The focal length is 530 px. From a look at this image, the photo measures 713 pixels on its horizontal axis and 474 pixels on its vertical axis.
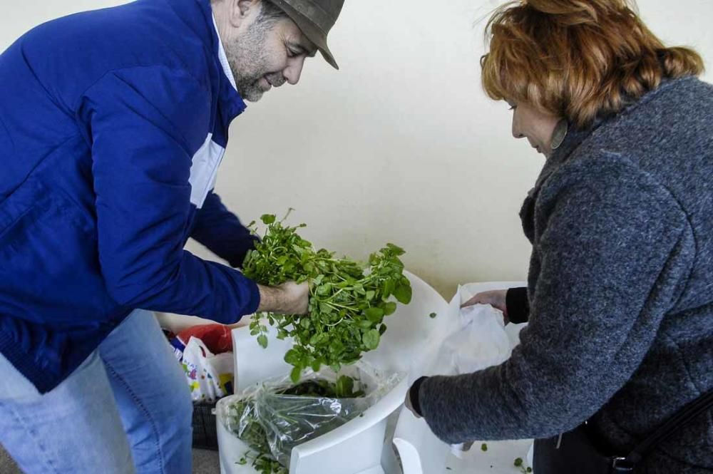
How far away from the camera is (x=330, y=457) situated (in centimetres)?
113

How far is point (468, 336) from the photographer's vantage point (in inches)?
46.3

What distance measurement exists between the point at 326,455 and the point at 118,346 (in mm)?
517

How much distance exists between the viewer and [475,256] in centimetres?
195

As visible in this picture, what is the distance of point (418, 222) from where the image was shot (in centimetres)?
194

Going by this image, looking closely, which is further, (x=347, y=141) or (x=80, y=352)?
(x=347, y=141)

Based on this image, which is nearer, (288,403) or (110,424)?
(110,424)

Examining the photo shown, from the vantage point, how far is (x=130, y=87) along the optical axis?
2.50ft

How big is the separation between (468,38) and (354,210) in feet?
2.33

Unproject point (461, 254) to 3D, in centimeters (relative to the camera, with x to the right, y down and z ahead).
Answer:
(39, 6, 196)

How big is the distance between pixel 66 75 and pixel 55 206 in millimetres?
201

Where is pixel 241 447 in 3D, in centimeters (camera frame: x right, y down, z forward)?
(-29, 53, 134)

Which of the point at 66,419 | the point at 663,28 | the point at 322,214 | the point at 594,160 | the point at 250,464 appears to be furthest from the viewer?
the point at 322,214

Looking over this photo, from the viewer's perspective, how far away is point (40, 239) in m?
0.84

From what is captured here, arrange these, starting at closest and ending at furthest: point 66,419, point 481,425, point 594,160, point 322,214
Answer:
point 594,160
point 481,425
point 66,419
point 322,214

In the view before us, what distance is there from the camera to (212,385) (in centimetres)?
187

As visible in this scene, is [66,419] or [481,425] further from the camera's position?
[66,419]

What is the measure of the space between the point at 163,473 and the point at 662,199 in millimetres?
1284

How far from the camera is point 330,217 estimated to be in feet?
6.64

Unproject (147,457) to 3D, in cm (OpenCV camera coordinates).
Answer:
(-51, 54, 130)

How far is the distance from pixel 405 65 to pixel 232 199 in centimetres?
84

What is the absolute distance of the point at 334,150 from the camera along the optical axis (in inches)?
75.0

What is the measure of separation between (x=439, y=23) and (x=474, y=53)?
0.48 ft
